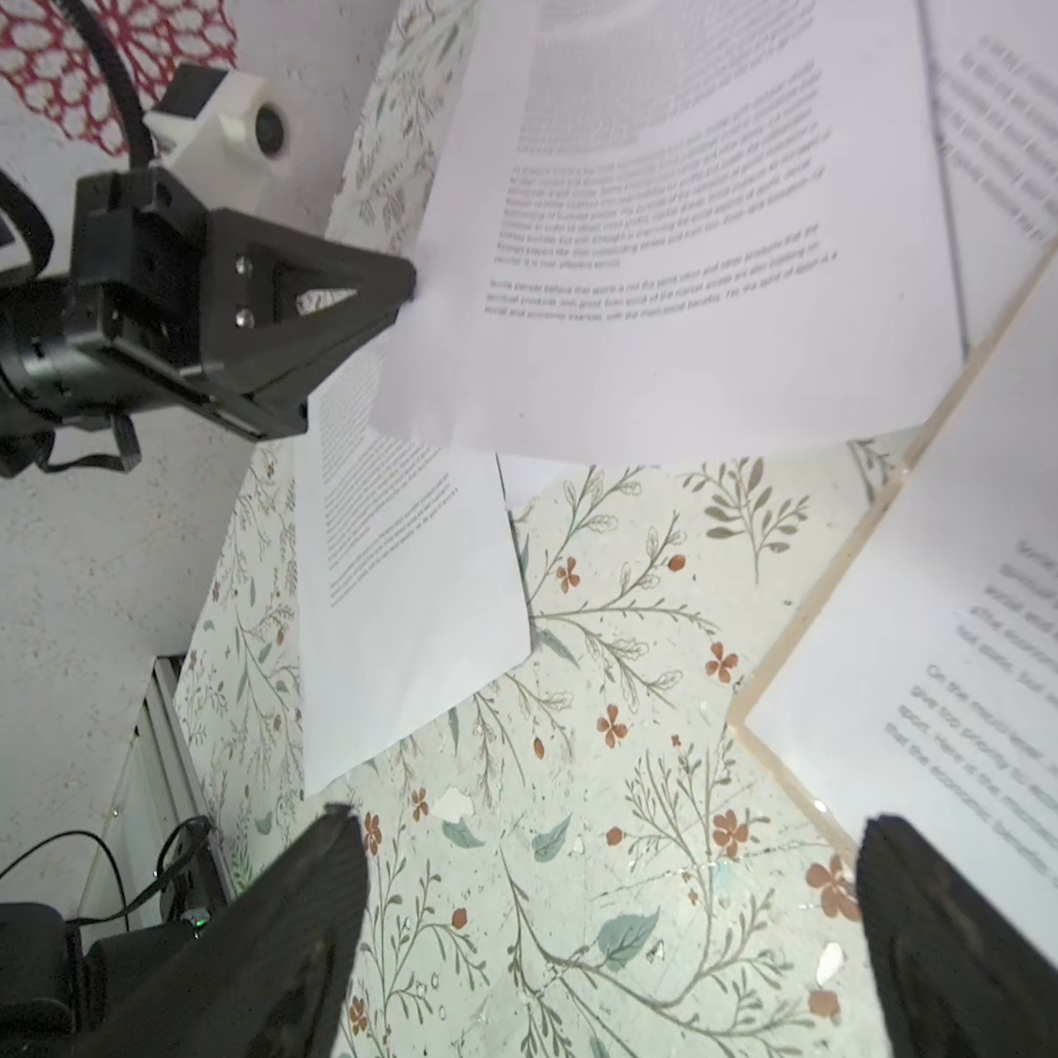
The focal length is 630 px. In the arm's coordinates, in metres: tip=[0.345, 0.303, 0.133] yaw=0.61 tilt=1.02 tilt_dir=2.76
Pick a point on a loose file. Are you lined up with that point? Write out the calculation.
Loose file: at (692, 190)
Going straight down, the gripper lands at: (880, 790)
Offset right in the picture ≈ -0.045 m
Offset up in the picture ≈ 0.217 m
Picture right, in the arm's axes = (cos(yaw), sin(yaw)) = (cos(0.61), sin(0.61)) = (0.820, 0.573)
Picture up, in the arm's axes = (-sin(yaw), cos(yaw)) = (-0.573, 0.820)
Move = offset right × picture right + offset up × picture up = -0.045 × (0.820, 0.573) + 0.217 × (-0.573, 0.820) = (-0.161, 0.152) m
New position = tip + move = (0.345, 0.303) + (-0.161, 0.152) = (0.184, 0.455) m
Distance to move = √((-0.161)² + 0.152²) = 0.221 m
Lined up (within 0.02 m)? 0.221 ≥ 0.02, so no
